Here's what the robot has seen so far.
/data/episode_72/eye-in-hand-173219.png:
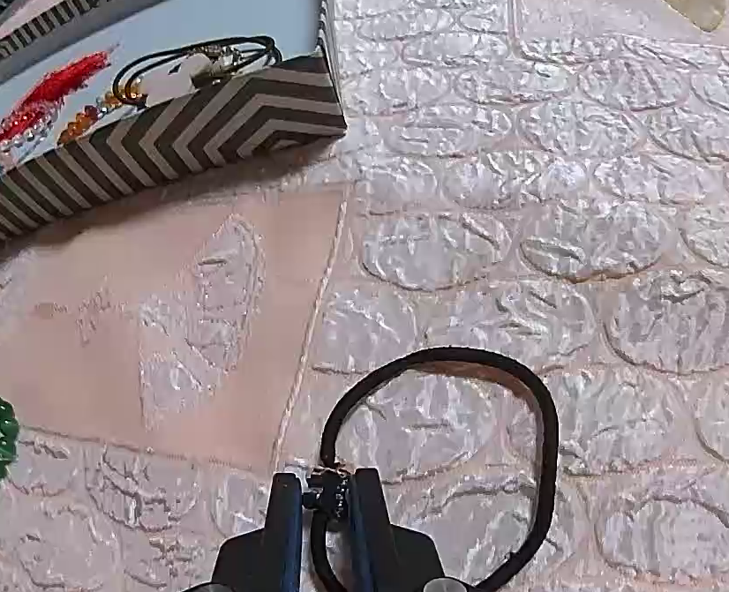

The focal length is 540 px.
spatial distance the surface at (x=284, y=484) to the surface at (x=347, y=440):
2.4 cm.
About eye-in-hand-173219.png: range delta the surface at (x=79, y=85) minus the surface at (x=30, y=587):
16.9 cm.
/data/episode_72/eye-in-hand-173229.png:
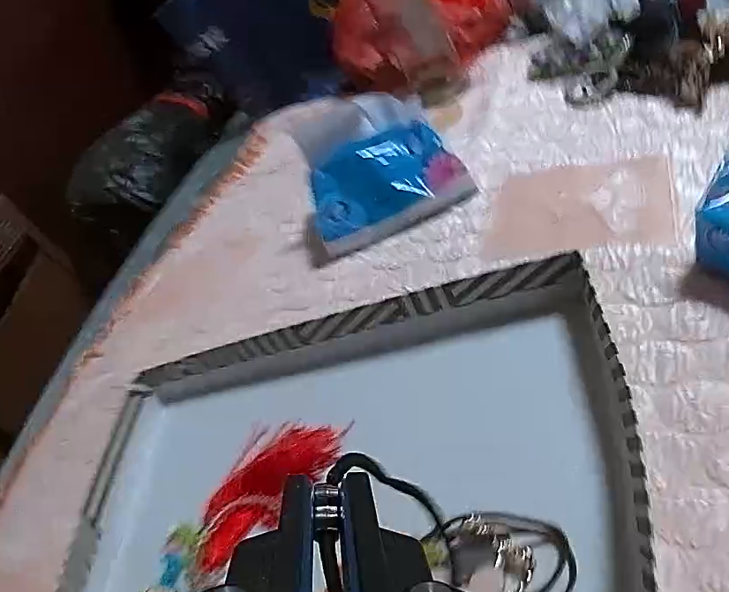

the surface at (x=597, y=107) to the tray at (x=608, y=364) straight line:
30.9 cm.
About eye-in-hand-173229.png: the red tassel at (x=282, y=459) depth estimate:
31.2 cm.
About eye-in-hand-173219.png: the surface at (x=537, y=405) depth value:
12.5 cm.
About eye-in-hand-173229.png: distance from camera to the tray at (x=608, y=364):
24.2 cm.
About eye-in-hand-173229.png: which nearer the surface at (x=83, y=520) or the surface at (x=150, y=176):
The surface at (x=83, y=520).
